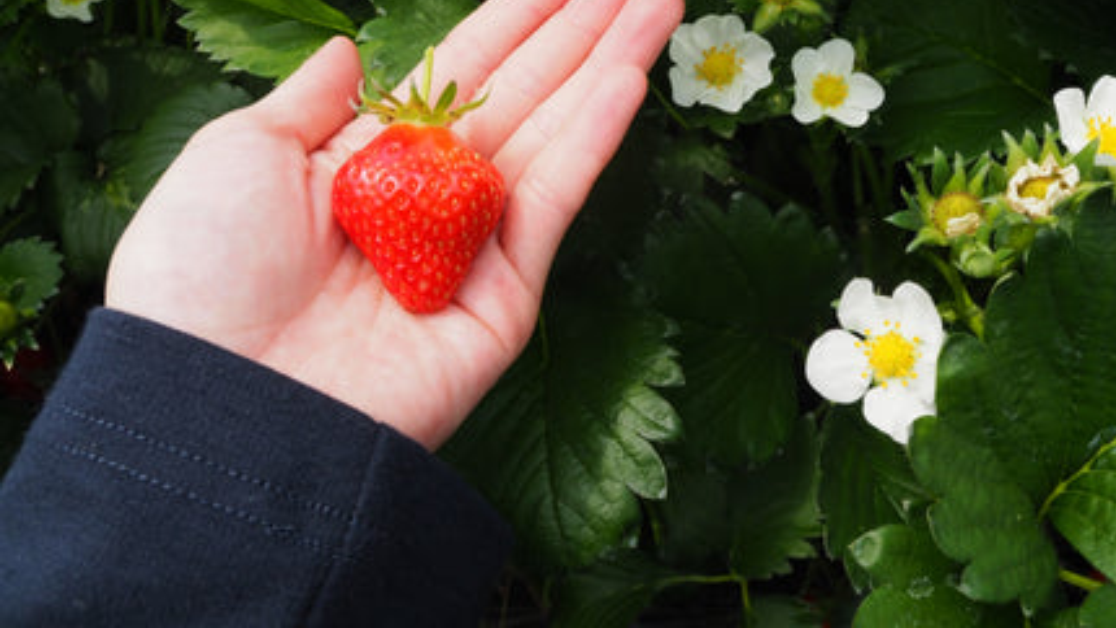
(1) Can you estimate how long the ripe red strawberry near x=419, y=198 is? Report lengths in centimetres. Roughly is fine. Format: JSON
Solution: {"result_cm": 6}
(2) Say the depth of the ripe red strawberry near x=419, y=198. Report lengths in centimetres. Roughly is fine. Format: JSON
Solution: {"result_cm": 39}
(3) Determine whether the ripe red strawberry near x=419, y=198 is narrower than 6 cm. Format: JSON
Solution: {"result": true}
